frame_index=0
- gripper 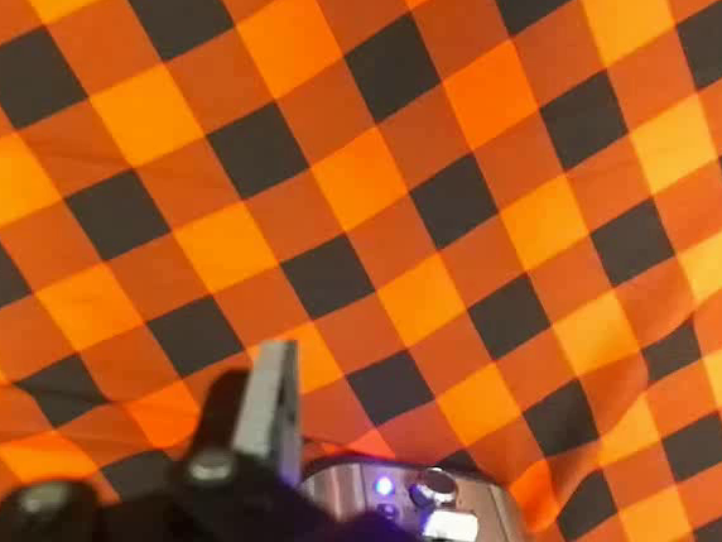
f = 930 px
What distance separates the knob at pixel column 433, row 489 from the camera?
497 millimetres.
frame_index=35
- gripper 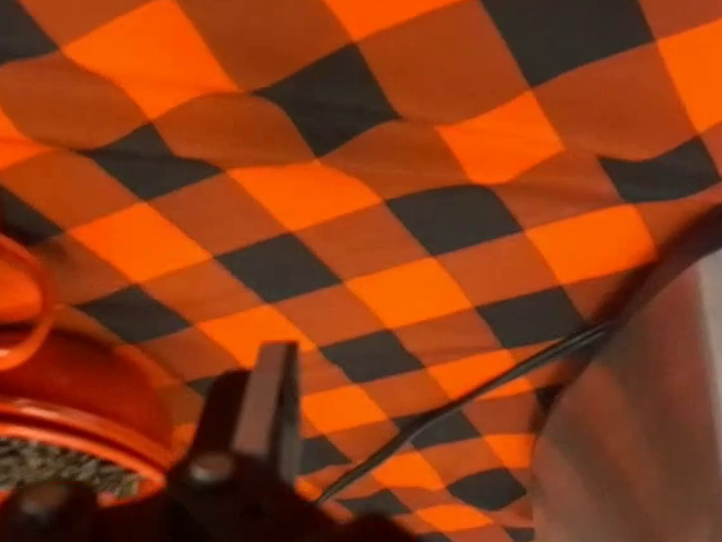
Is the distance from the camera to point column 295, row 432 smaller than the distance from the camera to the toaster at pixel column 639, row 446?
Yep.
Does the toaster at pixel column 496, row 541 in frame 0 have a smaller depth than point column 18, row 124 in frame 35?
Nope.
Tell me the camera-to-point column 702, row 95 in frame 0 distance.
478 millimetres.
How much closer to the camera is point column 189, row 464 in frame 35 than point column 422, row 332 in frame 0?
400 millimetres.
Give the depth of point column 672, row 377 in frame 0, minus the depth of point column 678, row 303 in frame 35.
219 millimetres.
